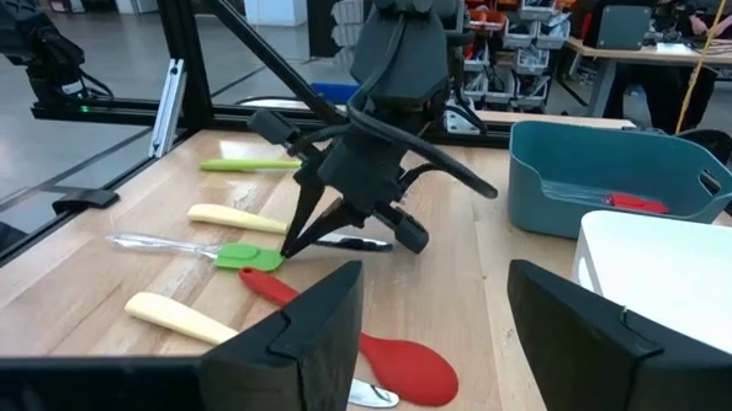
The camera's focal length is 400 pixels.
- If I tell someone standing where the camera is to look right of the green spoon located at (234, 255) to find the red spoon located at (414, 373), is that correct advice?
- yes
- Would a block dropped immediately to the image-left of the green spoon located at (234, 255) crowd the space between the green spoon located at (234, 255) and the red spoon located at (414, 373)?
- no
